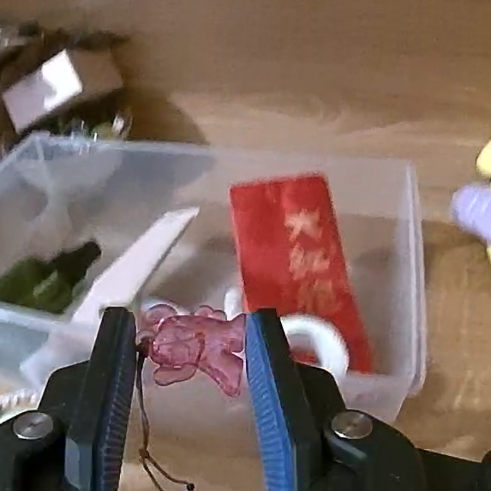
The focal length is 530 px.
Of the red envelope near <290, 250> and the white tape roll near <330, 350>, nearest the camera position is the white tape roll.
